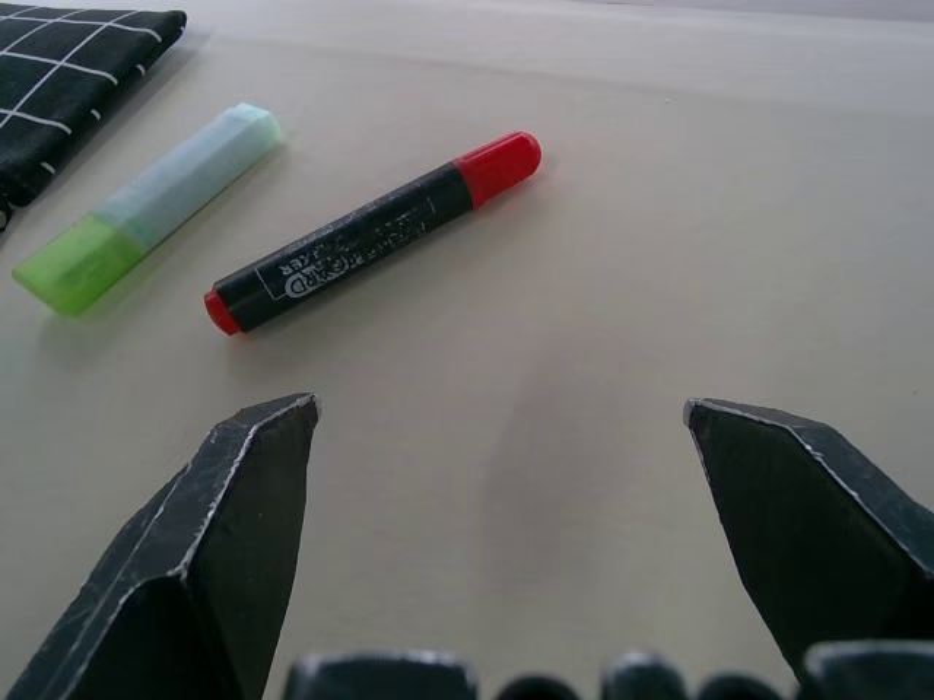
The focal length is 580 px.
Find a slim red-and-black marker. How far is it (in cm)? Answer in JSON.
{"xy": [278, 283], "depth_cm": 18.4}
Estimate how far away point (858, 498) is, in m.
0.06
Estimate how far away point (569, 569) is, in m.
0.13
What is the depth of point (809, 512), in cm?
6.9
